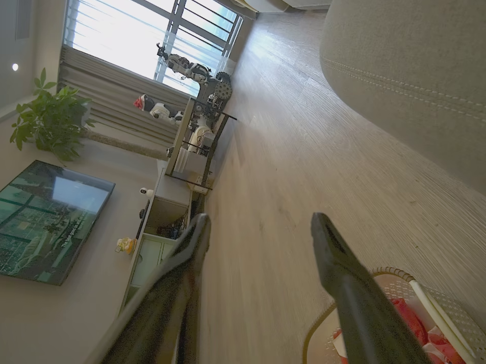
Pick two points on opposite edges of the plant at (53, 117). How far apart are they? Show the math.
True span: about 86.9 cm
Opposite edges: (39, 149), (69, 86)
Span in the image = sqrt((69 - 39)^2 + (149 - 86)^2) = 70 px
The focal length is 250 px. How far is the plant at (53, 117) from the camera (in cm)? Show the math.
Depth = focal length * true span / span in the image = 250 * 86.9 / 70 = 310.4 cm
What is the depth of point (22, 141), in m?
2.910
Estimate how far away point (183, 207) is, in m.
2.414
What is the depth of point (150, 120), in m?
3.702
